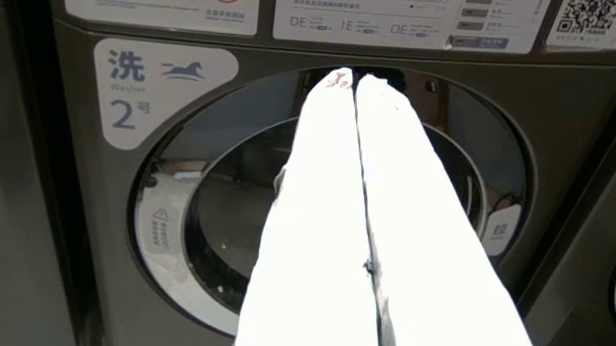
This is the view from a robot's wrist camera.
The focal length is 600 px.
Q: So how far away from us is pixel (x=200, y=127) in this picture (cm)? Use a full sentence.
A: Pixel (x=200, y=127) lies at roughly 68.4 cm from the camera.
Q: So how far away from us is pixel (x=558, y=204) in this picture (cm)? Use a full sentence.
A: Pixel (x=558, y=204) lies at roughly 85.1 cm from the camera.
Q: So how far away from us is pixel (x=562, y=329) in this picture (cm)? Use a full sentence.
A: Pixel (x=562, y=329) lies at roughly 102.9 cm from the camera.
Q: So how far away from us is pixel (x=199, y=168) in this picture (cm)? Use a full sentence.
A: Pixel (x=199, y=168) lies at roughly 73.0 cm from the camera.
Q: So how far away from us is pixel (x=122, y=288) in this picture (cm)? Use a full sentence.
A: Pixel (x=122, y=288) lies at roughly 88.7 cm from the camera.
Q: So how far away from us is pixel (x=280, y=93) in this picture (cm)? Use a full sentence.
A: Pixel (x=280, y=93) lies at roughly 65.8 cm from the camera.
